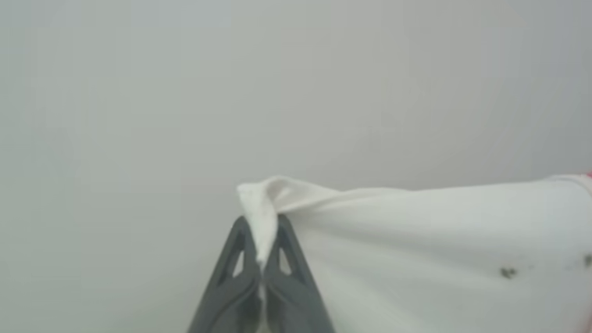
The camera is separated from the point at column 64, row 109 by 16 inches.
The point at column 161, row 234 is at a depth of 18 inches.
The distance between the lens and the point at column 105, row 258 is 18 inches.
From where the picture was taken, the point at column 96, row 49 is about 16 inches away.
